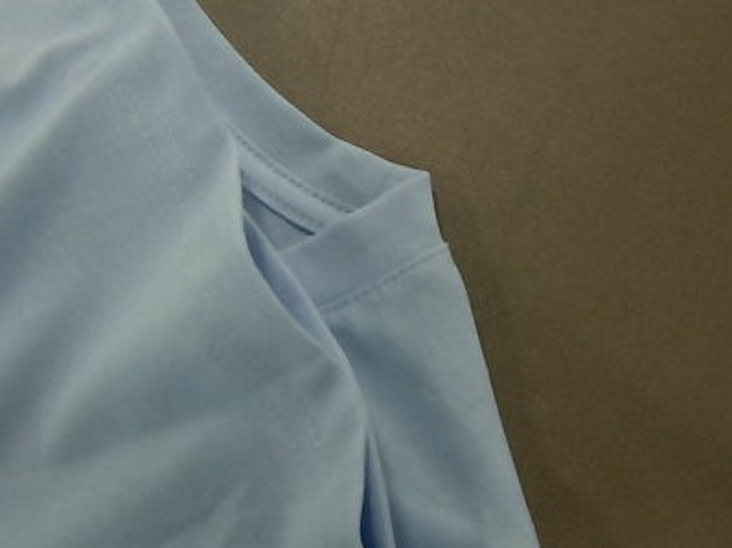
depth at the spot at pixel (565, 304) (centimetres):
18.9
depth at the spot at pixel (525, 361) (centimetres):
18.7
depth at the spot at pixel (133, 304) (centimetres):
20.3
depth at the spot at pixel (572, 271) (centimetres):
19.2
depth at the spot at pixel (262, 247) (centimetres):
20.2
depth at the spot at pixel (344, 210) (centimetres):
20.6
